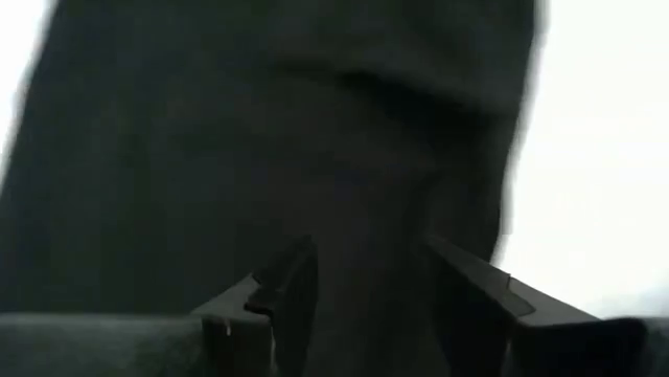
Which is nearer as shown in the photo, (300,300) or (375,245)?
(300,300)

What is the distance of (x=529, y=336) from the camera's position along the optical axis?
0.06m

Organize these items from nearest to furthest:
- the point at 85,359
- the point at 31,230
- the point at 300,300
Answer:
the point at 85,359
the point at 300,300
the point at 31,230

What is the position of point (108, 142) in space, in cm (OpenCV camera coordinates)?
(-11.7, -2.4, 17.2)

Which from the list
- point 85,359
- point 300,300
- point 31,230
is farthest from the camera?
point 31,230

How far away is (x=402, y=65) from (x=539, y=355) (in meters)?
0.15

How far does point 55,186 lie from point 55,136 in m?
0.03

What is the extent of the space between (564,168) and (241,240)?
16.9cm

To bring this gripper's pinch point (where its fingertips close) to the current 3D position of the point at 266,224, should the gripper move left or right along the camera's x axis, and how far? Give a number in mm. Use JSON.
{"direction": "left", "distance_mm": 45}

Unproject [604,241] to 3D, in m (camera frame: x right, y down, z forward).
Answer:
(0.136, 0.026, 0.170)

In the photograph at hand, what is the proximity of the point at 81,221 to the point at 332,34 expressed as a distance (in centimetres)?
15.8

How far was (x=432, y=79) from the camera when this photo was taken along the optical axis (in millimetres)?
172

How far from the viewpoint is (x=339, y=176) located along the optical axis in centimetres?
17.1

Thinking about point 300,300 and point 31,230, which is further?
point 31,230

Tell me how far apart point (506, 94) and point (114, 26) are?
0.692 ft

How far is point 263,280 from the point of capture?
2.82 inches

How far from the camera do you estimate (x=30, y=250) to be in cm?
16.3

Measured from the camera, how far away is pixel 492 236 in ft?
0.55

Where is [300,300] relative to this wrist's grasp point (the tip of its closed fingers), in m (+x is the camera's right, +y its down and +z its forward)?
(-0.019, 0.007, -0.029)

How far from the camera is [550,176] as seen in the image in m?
0.17

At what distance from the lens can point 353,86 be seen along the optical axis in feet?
0.58

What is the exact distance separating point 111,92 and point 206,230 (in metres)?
0.09

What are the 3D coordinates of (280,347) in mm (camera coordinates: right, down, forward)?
(-11, 30, 64)

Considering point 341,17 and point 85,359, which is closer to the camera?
point 85,359

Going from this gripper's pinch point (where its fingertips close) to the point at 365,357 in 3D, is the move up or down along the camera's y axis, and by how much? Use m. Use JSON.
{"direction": "down", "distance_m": 0.060}

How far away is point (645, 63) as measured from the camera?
183 mm

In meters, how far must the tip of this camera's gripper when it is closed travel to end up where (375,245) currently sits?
0.06
